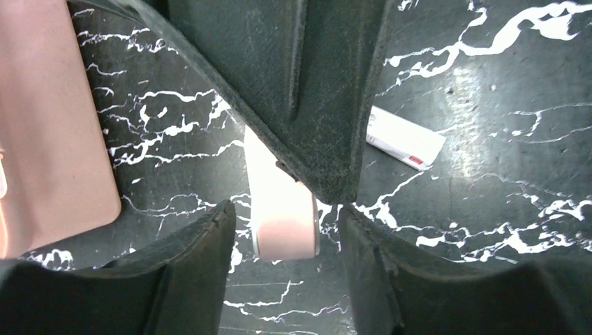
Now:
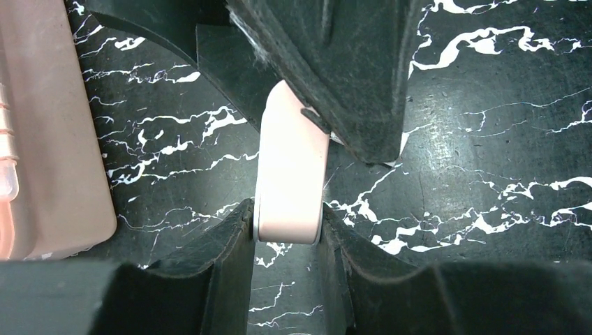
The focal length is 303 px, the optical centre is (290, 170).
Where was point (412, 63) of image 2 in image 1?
[458, 46]
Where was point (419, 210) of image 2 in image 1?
[445, 220]
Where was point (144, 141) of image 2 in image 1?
[147, 118]
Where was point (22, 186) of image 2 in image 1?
[12, 181]
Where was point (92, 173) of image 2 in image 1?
[91, 156]
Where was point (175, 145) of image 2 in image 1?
[180, 125]
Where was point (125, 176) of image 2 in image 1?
[128, 156]
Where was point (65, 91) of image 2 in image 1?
[58, 60]
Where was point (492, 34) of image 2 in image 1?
[566, 13]
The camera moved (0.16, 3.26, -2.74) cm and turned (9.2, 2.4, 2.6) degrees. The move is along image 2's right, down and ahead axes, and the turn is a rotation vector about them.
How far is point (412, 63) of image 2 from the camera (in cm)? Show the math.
Match in image 1: (458, 46)
Lens distortion: small
With the camera's turn undone = (458, 46) rotated by (-9.2, -2.4, -2.6) degrees = (429, 95)
Shift in y = 95 - 63 = 32 px
Pixels from centre = 95 - 170 = -75 px
Depth = (focal length · move down - pixels from centre · move ahead) / shift = (303 · 3.26 - (-75) · (-2.74)) / 32 = (987.78 - 205.5) / 32 = 782.28 / 32 = 24.4 cm
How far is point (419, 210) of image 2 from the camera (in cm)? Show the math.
Match in image 1: (445, 220)
Lens distortion: small
With the camera's turn undone = (445, 220) rotated by (-9.2, -2.4, -2.6) degrees = (438, 263)
Shift in y = 263 - 210 = 53 px
Pixels from centre = 263 - 170 = 93 px
Depth = (focal length · move down - pixels from centre · move ahead) / shift = (303 · 3.26 - 93 · (-2.74)) / 53 = (987.78 - (-254.82)) / 53 = 1242.6 / 53 = 23.4 cm
